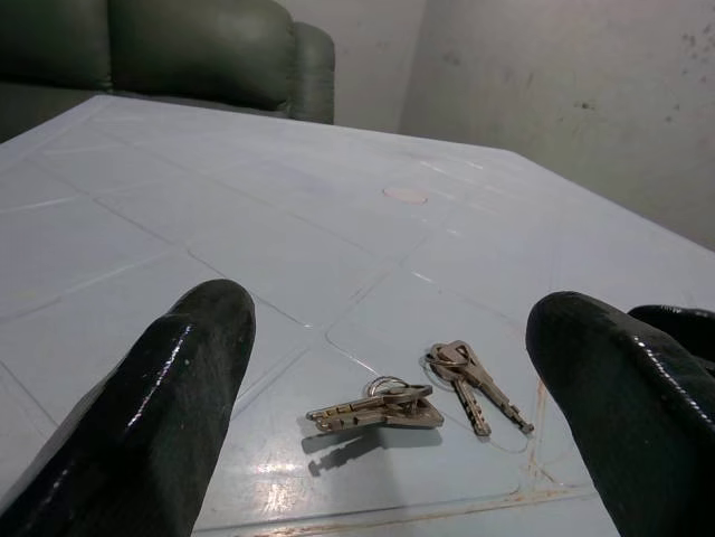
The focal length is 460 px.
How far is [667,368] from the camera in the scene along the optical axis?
0.066m

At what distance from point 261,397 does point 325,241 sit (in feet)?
0.593

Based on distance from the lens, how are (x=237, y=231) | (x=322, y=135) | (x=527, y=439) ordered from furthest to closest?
(x=322, y=135)
(x=237, y=231)
(x=527, y=439)

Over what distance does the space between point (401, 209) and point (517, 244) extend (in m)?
0.118

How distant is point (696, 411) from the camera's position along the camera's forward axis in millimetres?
60

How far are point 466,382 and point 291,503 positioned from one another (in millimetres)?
107

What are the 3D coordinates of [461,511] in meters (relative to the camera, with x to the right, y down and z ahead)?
(0.034, 0.085, 0.157)

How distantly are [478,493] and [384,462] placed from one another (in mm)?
36

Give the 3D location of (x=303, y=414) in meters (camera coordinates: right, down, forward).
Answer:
(-0.025, 0.060, 0.183)

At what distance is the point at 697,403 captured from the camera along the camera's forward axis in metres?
0.061

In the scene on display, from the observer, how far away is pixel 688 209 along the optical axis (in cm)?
85.3

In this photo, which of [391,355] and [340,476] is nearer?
[340,476]

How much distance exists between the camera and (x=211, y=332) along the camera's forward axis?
7.8cm

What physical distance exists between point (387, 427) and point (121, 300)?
15.0 cm

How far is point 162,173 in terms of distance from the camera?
0.430m

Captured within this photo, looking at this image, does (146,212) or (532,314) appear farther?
(146,212)

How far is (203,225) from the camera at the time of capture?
0.337m

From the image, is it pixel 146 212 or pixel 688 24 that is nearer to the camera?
pixel 146 212

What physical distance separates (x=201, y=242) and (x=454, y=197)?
1.080 ft

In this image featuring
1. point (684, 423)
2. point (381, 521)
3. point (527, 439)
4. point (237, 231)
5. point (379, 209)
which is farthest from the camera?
point (379, 209)

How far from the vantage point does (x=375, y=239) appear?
373 millimetres

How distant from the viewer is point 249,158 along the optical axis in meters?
0.541

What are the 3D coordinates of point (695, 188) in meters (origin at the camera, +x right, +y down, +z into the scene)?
(0.614, -0.145, 0.844)
